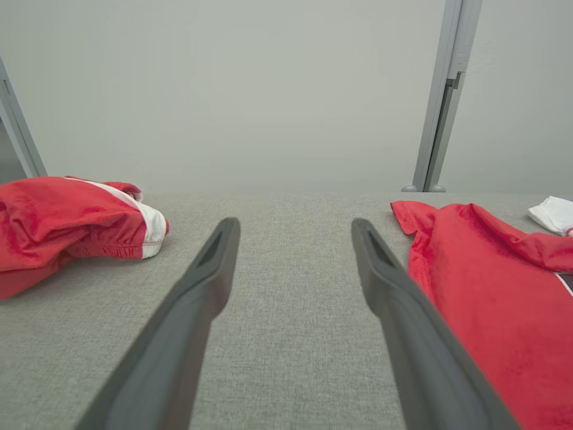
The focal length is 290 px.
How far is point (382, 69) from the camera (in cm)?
59.2
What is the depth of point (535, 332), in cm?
20.2
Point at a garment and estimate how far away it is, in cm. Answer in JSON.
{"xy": [59, 220], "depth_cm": 23.8}
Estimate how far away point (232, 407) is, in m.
0.173
